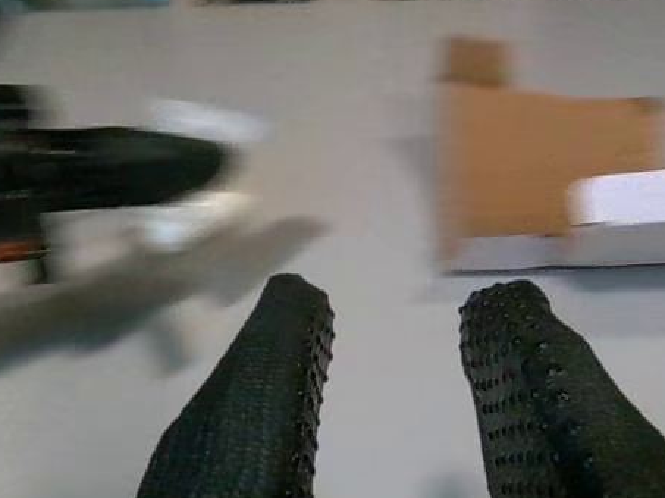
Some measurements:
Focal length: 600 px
What is the depth value of the spot at pixel column 633, row 419? Use m. Tell me briefly.

0.062 m or so.

Is the separation between the spot at pixel column 273, row 375 and the camera under 0.16 m? Write 1 for yes and 0 for no.

1

I'd like to know which is nearer the camera: the spot at pixel column 661, row 150 or the spot at pixel column 589, row 417. Answer in a sentence.

That would be the spot at pixel column 589, row 417.

Camera distance of the spot at pixel column 119, row 193? Use m. Answer in a sentence.

The camera is 0.224 m from the spot at pixel column 119, row 193.

Estimate the camera's range to the spot at pixel column 549, row 479. Use m. Tell me briefly.

0.062 m, roughly.

What's the camera's distance to the spot at pixel column 482, row 329? Use m. Tell me briefly.

Maybe 0.093 m.

Checking: how far is the spot at pixel column 661, row 150 from the spot at pixel column 273, row 375? Use m. Tell me briefly.

0.363 m or so.

